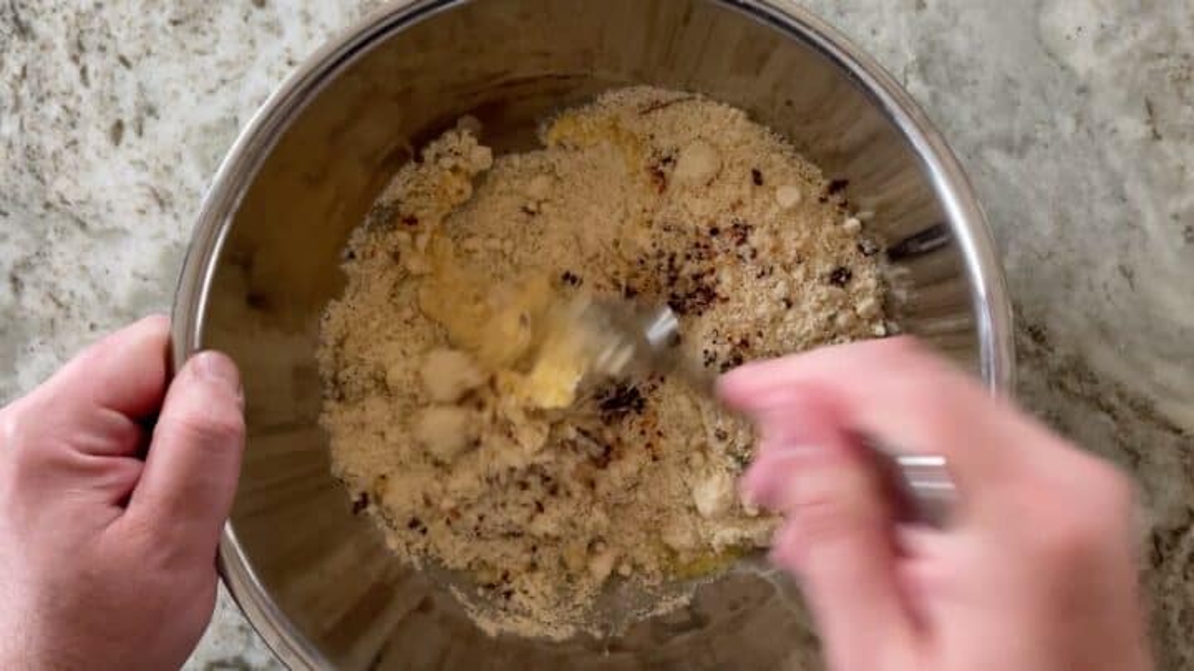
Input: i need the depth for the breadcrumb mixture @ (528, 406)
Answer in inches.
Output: 22.1
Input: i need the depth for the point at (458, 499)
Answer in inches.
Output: 22.4
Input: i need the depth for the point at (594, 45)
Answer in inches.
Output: 22.3
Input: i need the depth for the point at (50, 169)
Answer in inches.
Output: 23.2
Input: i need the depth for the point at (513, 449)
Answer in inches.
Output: 22.2
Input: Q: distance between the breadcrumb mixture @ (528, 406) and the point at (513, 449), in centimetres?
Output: 1.6
